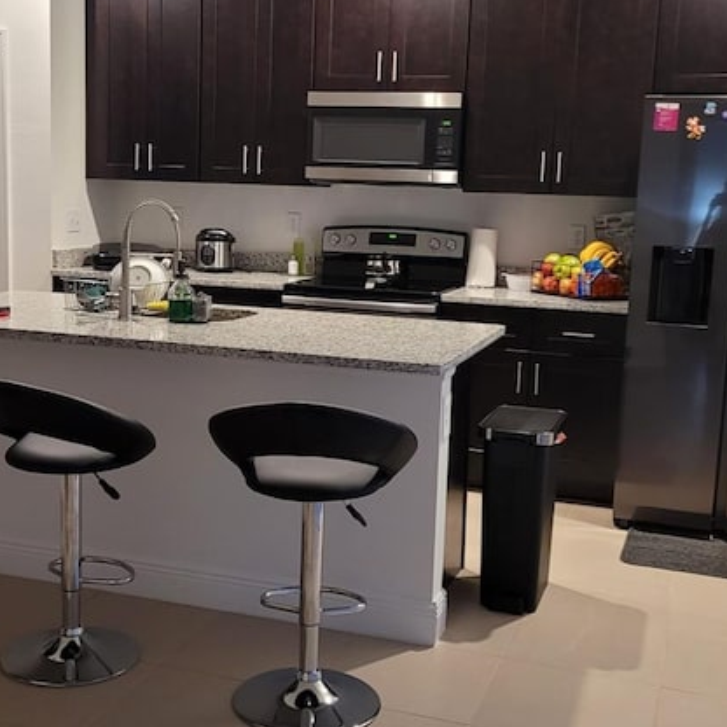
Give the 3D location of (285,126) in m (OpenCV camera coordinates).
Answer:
(-0.39, -1.18, 5.51)

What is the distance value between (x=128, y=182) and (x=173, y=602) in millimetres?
3126

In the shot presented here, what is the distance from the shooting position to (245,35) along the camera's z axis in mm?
5497

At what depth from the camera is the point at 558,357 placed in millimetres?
4942

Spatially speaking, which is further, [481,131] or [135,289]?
[481,131]

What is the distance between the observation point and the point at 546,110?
16.7 feet

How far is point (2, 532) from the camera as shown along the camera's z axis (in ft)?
12.7

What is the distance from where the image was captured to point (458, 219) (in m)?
5.65

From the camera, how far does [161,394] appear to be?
360cm

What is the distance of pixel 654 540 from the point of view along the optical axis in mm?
4561

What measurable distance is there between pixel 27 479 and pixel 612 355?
2526 mm

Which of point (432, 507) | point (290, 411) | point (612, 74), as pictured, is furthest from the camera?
point (612, 74)

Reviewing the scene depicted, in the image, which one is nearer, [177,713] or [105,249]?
[177,713]

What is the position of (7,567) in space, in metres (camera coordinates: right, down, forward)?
(-1.26, 0.72, 3.88)

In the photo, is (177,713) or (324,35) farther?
(324,35)

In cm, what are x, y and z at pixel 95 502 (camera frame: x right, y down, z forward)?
(-92, 48, 377)

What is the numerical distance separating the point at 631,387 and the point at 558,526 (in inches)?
26.1

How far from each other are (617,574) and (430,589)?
3.44ft

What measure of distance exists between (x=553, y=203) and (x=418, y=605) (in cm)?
267

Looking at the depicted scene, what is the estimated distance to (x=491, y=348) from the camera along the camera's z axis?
5063 millimetres

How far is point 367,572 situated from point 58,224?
3.04 meters

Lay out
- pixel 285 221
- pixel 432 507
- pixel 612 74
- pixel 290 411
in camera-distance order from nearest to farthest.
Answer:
1. pixel 290 411
2. pixel 432 507
3. pixel 612 74
4. pixel 285 221

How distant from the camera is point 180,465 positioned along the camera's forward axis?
3.63 meters
